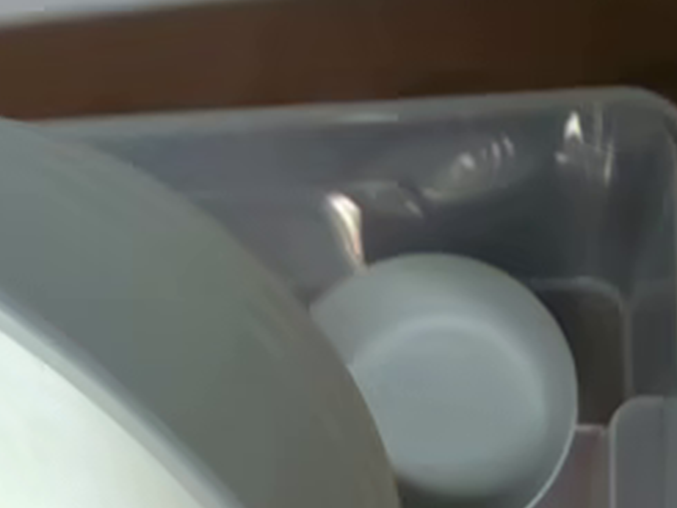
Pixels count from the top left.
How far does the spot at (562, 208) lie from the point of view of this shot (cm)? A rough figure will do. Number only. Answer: 34
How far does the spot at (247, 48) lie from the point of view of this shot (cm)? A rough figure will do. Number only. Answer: 51
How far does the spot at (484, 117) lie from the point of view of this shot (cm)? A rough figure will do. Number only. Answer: 29
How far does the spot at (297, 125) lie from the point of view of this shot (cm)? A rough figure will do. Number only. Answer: 31
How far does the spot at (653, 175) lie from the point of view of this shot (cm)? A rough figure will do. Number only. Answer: 30
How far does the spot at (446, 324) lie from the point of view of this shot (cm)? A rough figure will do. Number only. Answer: 36
